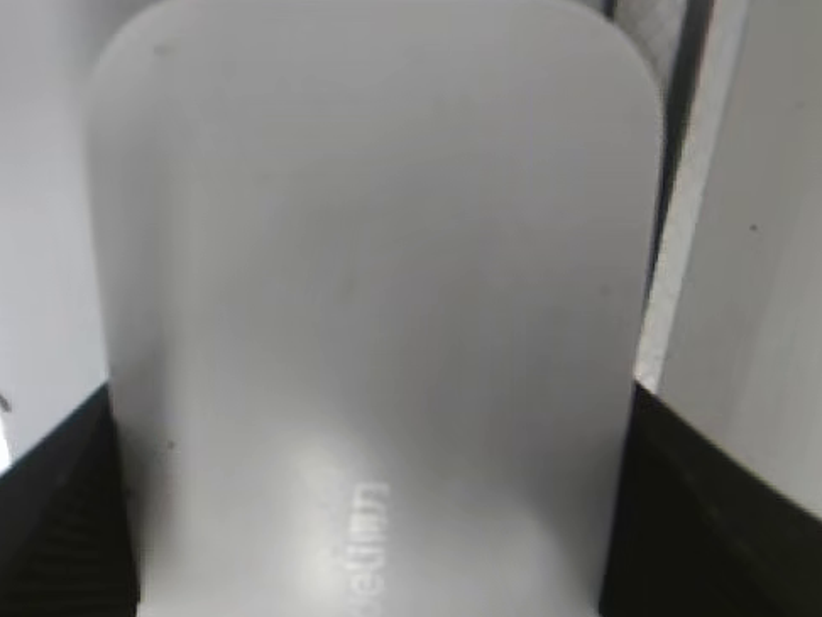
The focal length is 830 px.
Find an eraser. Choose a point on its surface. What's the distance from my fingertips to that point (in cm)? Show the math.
Where the fingertips would meet: pixel (366, 420), depth ≈ 12.1 cm
Eraser: pixel (371, 245), depth ≈ 9.1 cm
Ahead = object depth − fingertip depth = 9.1 − 12.1 = -3.0 cm
Right of the fingertips ≈ 0.1 cm
Down from the fingertips ≈ -2.6 cm
Distance = √(ahead² + right² + down²) = √((-3.0)² + 0.1² + (-2.6)²) = 4.0 cm
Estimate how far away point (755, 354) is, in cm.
15.0
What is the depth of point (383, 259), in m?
0.092
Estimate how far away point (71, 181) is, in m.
0.135
